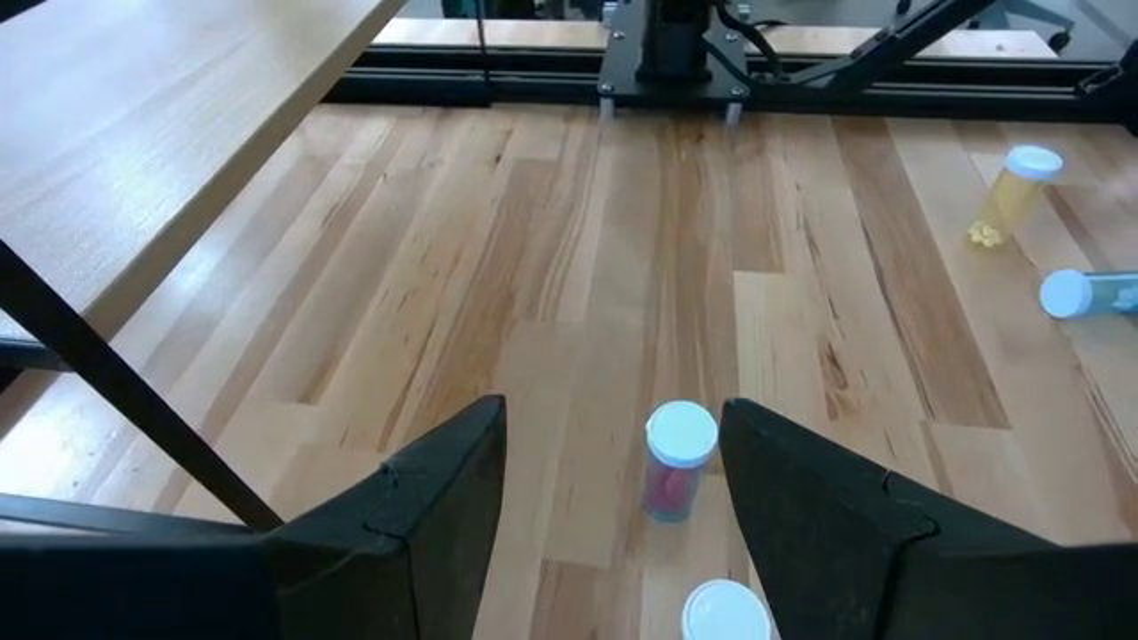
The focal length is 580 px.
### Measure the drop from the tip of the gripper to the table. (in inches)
Approximately 6.2 inches.

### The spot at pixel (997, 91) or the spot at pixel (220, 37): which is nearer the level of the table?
The spot at pixel (997, 91).

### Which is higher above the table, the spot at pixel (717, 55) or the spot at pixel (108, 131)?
The spot at pixel (108, 131).

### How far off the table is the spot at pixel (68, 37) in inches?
Approximately 5.7 inches.

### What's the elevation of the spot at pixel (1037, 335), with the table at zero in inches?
Approximately 0.0 inches.

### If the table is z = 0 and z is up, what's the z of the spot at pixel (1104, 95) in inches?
Approximately 0.9 inches.

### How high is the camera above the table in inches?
Approximately 9.9 inches.

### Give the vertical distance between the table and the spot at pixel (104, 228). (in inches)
Approximately 5.7 inches.

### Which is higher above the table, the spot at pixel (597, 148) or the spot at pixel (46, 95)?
The spot at pixel (46, 95).

